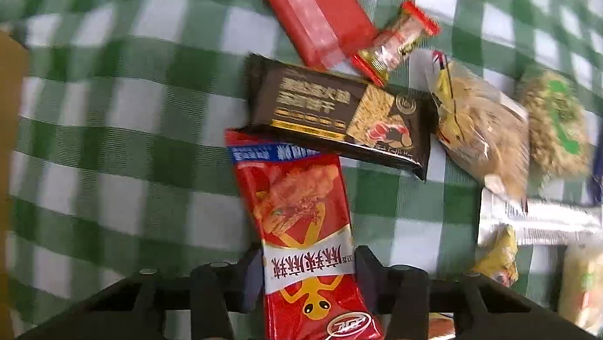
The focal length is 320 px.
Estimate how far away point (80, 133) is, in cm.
15.0
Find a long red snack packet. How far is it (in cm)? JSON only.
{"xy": [303, 226], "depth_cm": 14.5}
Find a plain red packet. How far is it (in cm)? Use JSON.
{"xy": [312, 4], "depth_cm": 16.8}
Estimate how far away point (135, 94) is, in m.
0.158
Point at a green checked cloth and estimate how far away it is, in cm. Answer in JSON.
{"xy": [116, 125], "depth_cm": 15.4}
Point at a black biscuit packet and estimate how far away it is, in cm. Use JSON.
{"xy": [343, 114], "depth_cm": 16.4}
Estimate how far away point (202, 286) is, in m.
0.084
